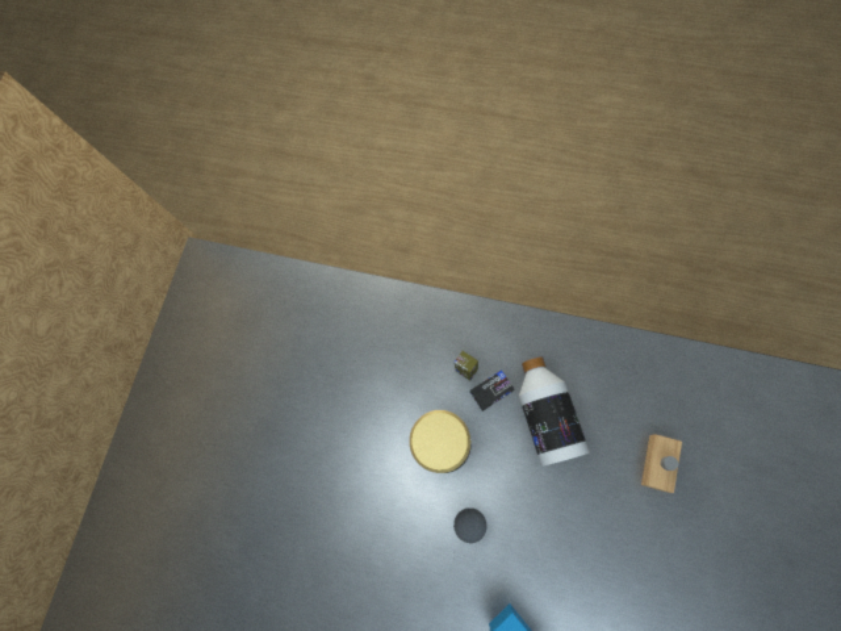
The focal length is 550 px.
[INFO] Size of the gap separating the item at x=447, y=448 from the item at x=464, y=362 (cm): 5.9
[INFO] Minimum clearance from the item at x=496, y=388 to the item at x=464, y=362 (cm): 1.3
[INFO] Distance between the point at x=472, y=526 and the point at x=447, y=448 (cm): 11.7
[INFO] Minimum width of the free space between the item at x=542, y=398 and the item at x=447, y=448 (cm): 7.8
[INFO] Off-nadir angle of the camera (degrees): 17
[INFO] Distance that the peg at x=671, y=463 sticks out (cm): 1.5
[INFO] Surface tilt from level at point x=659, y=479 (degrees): 1
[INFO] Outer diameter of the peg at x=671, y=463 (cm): 1.7
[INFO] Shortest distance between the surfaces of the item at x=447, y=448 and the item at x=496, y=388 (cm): 3.3
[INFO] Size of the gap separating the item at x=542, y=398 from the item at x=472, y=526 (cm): 9.7
